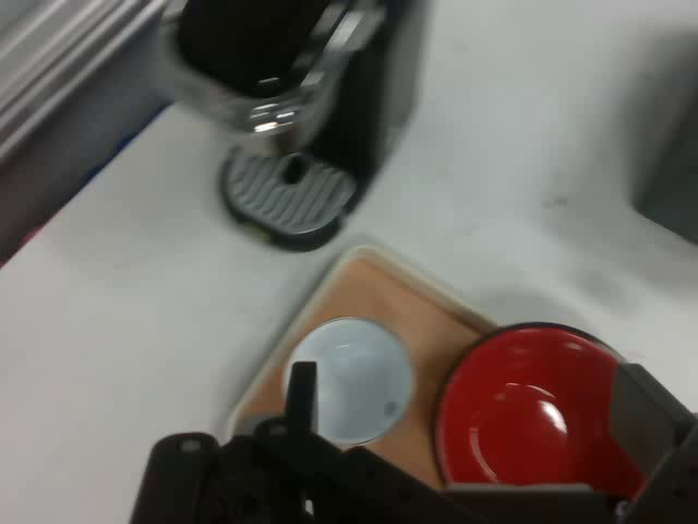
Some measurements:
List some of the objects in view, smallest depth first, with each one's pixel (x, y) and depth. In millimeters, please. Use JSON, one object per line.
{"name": "black coffee machine", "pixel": [314, 97], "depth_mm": 346}
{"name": "white bowl", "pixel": [365, 379], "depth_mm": 493}
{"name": "red bowl", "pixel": [529, 404], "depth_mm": 500}
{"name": "brown tray", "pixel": [436, 329], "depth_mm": 529}

